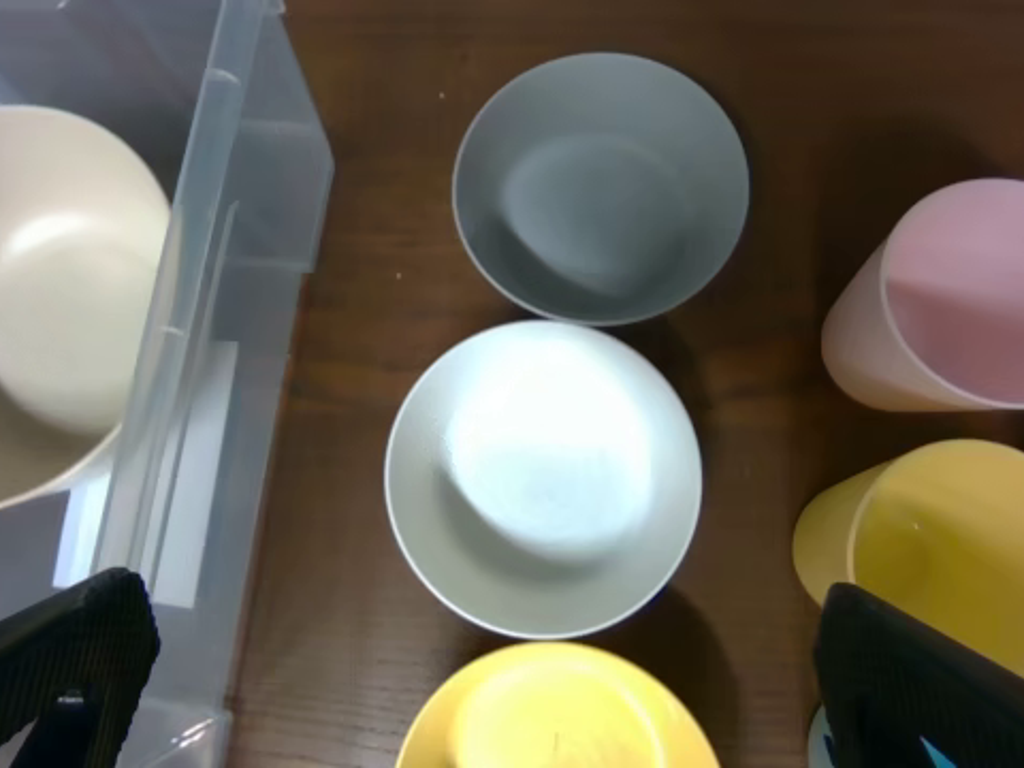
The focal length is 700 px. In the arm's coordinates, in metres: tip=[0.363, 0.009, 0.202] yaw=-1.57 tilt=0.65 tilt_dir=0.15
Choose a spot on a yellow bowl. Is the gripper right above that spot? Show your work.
Yellow bowl: pixel (549, 705)
Spot straight below the gripper: (530, 567)
Offset right in the picture ≈ 0.008 m
Offset up in the picture ≈ -0.056 m
Picture right, in the arm's axes = (cos(yaw), sin(yaw)) = (cos(-1.57), sin(-1.57)) = (0.001, -1.000)
Picture up, in the arm's axes = (-sin(yaw), cos(yaw)) = (1.000, 0.001)
Move = offset right × picture right + offset up × picture up = 0.008 × (0.001, -1.000) + (-0.056) × (1.000, 0.001) = (-0.056, -0.008) m
Target = tip + move = (0.363, 0.009) + (-0.056, -0.008) = (0.307, 0.001) m
Length of the move = √((-0.056)² + (-0.008)²) = 0.057 m
Lined up (within 0.02 m)? 0.057 ≥ 0.02, so no
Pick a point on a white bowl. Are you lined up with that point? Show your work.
White bowl: pixel (545, 461)
Spot straight below the gripper: (530, 567)
Offset right in the picture ≈ 0.007 m
Offset up in the picture ≈ 0.045 m
Picture right, in the arm's axes = (cos(yaw), sin(yaw)) = (cos(-1.57), sin(-1.57)) = (0.001, -1.000)
Picture up, in the arm's axes = (-sin(yaw), cos(yaw)) = (1.000, 0.001)
Move = offset right × picture right + offset up × picture up = 0.007 × (0.001, -1.000) + 0.045 × (1.000, 0.001) = (0.045, -0.007) m
Target = tip + move = (0.363, 0.009) + (0.045, -0.007) = (0.408, 0.002) m
Length of the move = √(0.045² + (-0.007)²) = 0.046 m
Lined up (within 0.02 m)? 0.046 ≥ 0.02, so no
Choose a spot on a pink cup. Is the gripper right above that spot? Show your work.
Pink cup: pixel (984, 316)
Spot straight below the gripper: (530, 567)
Offset right in the picture ≈ 0.183 m
Offset up in the picture ≈ 0.099 m
Picture right, in the arm's axes = (cos(yaw), sin(yaw)) = (cos(-1.57), sin(-1.57)) = (0.001, -1.000)
Picture up, in the arm's axes = (-sin(yaw), cos(yaw)) = (1.000, 0.001)
Move = offset right × picture right + offset up × picture up = 0.183 × (0.001, -1.000) + 0.099 × (1.000, 0.001) = (0.099, -0.183) m
Target = tip + move = (0.363, 0.009) + (0.099, -0.183) = (0.462, -0.174) m
Length of the move = √(0.099² + (-0.183)²) = 0.208 m
Lined up (within 0.02 m)? 0.208 ≥ 0.02, so no
